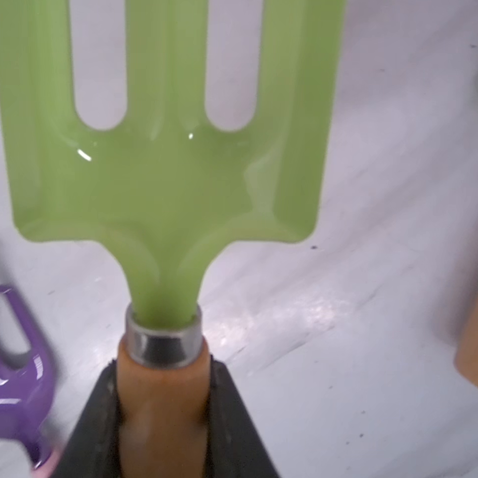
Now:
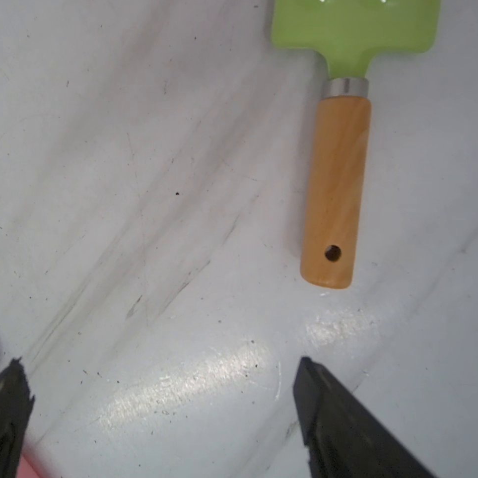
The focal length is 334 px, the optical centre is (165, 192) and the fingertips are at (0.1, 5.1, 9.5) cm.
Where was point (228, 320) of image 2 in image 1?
[341, 387]
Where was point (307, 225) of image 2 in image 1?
[477, 319]
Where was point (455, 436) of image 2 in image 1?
out of view
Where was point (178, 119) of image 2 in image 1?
[335, 164]
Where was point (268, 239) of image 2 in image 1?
[410, 314]
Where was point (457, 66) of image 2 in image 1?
out of view
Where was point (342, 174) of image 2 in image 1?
out of view
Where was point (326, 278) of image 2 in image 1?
out of view
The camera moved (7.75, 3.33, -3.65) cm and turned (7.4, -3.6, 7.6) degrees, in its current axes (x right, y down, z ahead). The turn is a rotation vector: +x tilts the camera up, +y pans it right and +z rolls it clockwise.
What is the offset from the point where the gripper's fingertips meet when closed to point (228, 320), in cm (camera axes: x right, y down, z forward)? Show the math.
Same point in image 1: (341, 387)
Lens distortion: small
With the camera's turn undone = (341, 387) rotated by (-7.4, 3.6, -7.6) degrees = (417, 429)
Parallax in x = 417 - 228 = 189 px
Pixels from centre = 417 - 165 = 252 px
Depth = (focal length * move right - pixels from centre * move ahead) / parallax = (334 * 7.75 - 252 * (-3.65)) / 189 = (2588.5 - (-919.8)) / 189 = 3508.3 / 189 = 18.6 cm
Right of the camera ~ 3.5 cm
Down from the camera ~ 6.7 cm
From the fingertips = (right, down, depth) - fingertips = (3.5, 6.7, 18.6) - (0.1, 5.1, 9.5) = (3.4, 1.6, 9.1) cm
Between the fingers? no
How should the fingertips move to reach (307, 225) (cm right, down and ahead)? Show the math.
Same point in image 1: (477, 319)
Lens distortion: small
With the camera's turn undone = (477, 319) rotated by (-7.4, 3.6, -7.6) degrees = (557, 331)
Parallax in x = 557 - 307 = 250 px
Pixels from centre = 557 - 165 = 392 px
Depth = (focal length * move right - pixels from centre * move ahead) / parallax = (334 * 7.75 - 392 * (-3.65)) / 250 = (2588.5 - (-1430.8)) / 250 = 4019.3 / 250 = 16.1 cm
Right of the camera = (x - centre x) * depth / focal length = (307 - 165) * 16.1 / 334 = 6.8 cm
Down from the camera = (y - centre y) * depth / focal length = (225 - 192) * 16.1 / 334 = 1.6 cm
From the fingertips = (right, down, depth) - fingertips = (6.8, 1.6, 16.1) - (0.1, 5.1, 9.5) = (6.7, -3.5, 6.6) cm
Between the fingers? no
